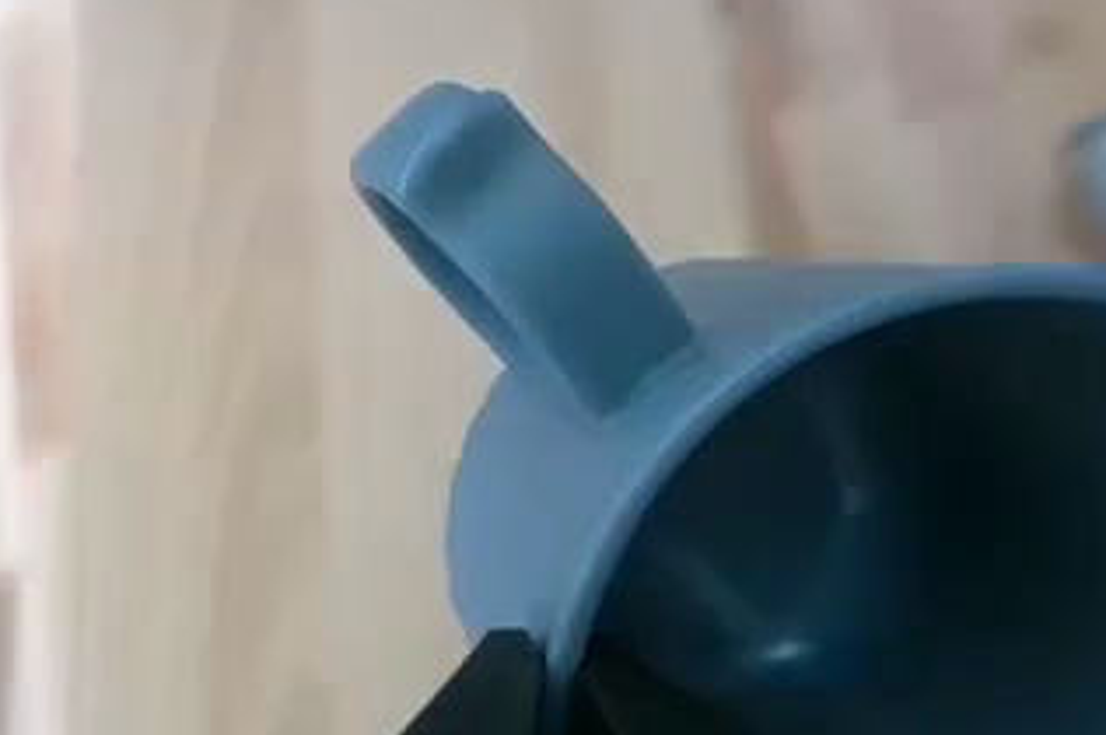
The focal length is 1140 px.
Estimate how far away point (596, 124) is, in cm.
29.9
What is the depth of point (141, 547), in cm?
32.0
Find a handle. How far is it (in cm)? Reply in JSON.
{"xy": [488, 194], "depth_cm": 10.7}
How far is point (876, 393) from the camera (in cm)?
16.1
